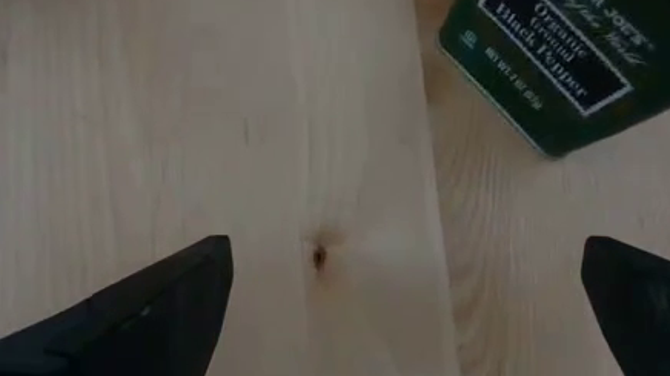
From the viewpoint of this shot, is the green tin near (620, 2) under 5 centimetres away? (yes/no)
no

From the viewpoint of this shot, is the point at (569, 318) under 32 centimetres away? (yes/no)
yes

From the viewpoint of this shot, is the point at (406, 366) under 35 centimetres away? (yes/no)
yes

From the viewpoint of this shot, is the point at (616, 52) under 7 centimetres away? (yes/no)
no

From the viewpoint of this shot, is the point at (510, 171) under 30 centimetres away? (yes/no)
yes

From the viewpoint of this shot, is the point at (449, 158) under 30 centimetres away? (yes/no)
yes

